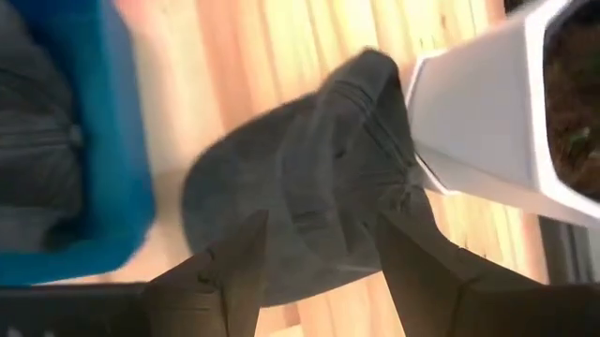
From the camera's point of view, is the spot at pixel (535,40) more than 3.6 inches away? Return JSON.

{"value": true}

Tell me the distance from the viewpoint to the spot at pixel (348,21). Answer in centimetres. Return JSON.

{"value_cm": 27}

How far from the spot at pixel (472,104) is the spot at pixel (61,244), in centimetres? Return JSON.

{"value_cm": 27}

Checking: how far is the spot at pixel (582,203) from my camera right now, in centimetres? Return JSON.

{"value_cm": 15}

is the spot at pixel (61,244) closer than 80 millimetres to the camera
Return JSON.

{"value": false}

